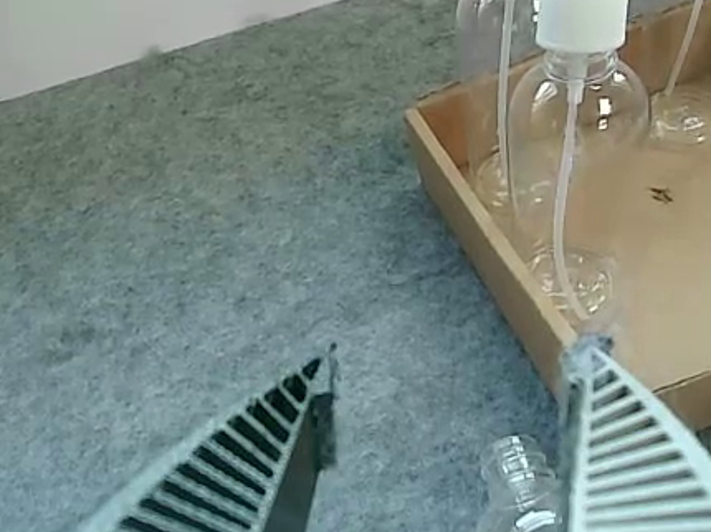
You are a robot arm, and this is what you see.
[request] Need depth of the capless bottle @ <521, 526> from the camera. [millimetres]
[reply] around 225 millimetres
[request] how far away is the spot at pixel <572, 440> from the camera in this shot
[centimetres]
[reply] around 10.2 centimetres
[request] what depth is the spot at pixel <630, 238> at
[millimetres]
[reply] around 287 millimetres
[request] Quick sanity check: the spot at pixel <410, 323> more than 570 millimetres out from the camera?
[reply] no
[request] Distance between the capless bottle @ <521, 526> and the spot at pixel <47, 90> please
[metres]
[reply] around 0.357 metres
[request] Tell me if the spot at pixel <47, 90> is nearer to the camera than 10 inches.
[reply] no
